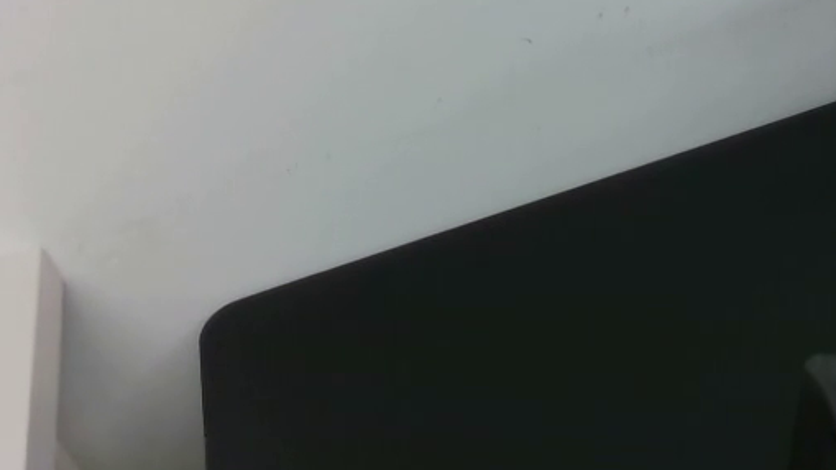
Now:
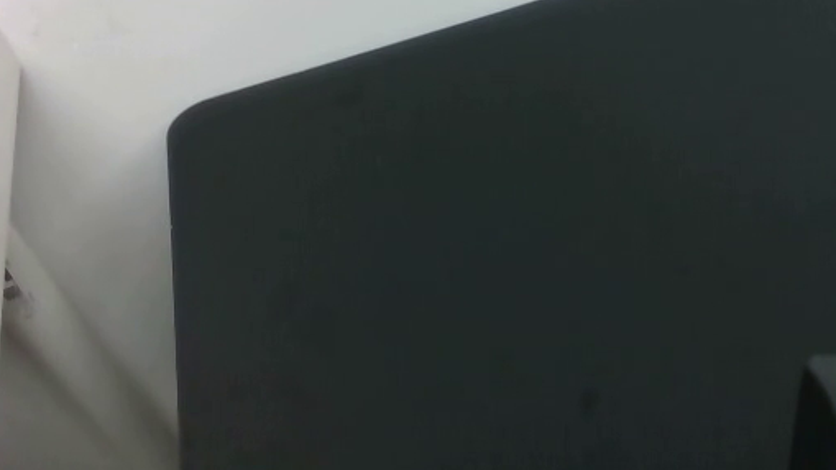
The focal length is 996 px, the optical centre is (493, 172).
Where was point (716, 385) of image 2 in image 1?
out of view
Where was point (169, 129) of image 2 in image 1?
[203, 328]
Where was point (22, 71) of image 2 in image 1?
[64, 285]
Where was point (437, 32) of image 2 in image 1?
[454, 229]
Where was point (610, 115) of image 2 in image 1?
[620, 321]
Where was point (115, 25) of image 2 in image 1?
[154, 240]
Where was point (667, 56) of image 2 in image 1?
[673, 259]
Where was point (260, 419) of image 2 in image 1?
out of view
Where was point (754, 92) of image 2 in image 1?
[757, 299]
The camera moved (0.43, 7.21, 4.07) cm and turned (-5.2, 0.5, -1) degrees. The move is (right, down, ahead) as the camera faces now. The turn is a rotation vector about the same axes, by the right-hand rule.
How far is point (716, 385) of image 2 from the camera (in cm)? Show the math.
Same point in image 1: out of view, so can't triangulate
Depth by eye ≈ 45.5 cm
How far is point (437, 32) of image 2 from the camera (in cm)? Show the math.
Same point in image 1: (454, 229)
Lens distortion: small
With the camera's turn undone = (454, 229) rotated by (5.2, -0.5, 1) degrees = (445, 138)
Shift in y = 138 - 32 = 106 px
Pixels from centre = 138 - 172 = -34 px
Depth = (focal length * move down - pixels from centre * move ahead) / shift = (996 * 7.21 - (-34) * 4.07) / 106 = (7181.16 - (-138.38)) / 106 = 7319.54 / 106 = 69.1 cm
